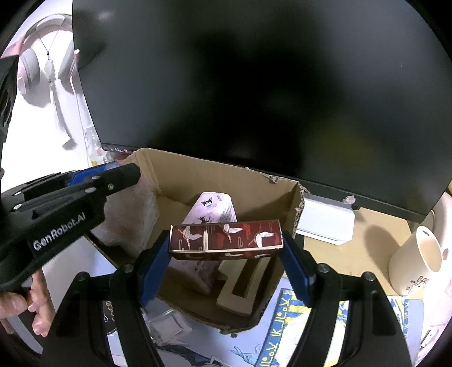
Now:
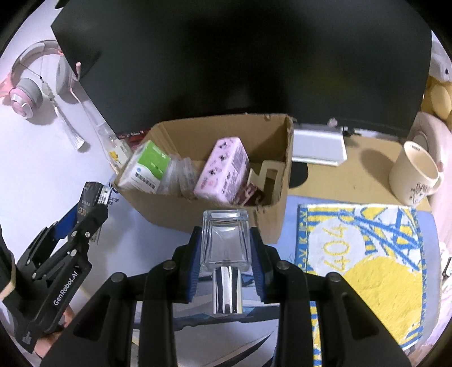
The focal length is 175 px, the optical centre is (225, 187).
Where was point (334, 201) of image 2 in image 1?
hidden
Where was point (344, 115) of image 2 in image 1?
[366, 193]
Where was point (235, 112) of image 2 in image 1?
[235, 161]
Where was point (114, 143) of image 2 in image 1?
[99, 152]
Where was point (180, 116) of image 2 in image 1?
[169, 147]
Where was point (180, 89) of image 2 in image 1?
[175, 115]
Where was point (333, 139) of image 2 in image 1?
[343, 216]
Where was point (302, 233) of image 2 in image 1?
[277, 325]
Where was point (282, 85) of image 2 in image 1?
[304, 142]
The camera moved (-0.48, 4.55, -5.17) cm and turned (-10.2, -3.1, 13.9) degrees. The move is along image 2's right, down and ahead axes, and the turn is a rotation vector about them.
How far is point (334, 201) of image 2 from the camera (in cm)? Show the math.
Match in image 1: hidden, so can't triangulate
Depth by eye ~ 23.8 cm
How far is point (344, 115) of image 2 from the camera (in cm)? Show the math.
Match in image 1: (366, 193)
Lens distortion: too large to triangulate
Depth by eye ~ 19.7 cm
